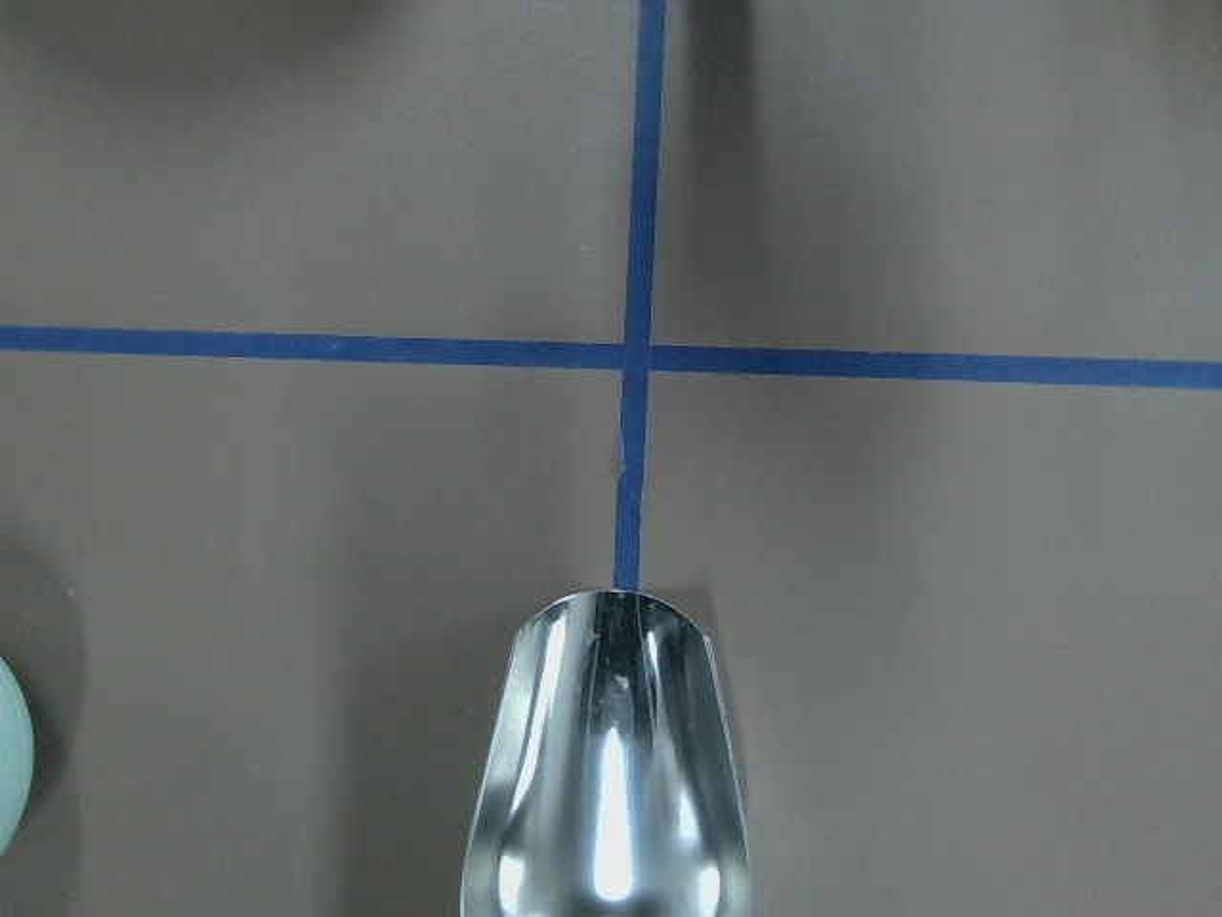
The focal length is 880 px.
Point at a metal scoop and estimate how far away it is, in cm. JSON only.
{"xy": [608, 810], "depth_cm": 31.1}
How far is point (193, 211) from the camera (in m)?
0.355
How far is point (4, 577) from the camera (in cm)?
35.4
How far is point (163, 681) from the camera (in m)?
0.349
